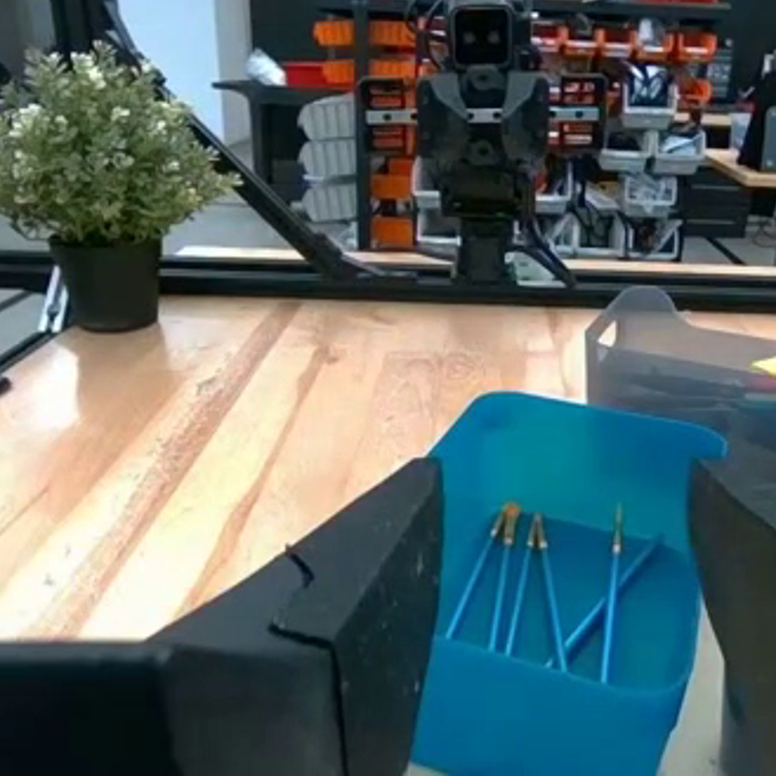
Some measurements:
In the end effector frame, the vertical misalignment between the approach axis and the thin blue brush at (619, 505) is 7 inches down.
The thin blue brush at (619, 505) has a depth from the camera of 16 inches.
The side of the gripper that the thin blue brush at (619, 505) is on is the right.
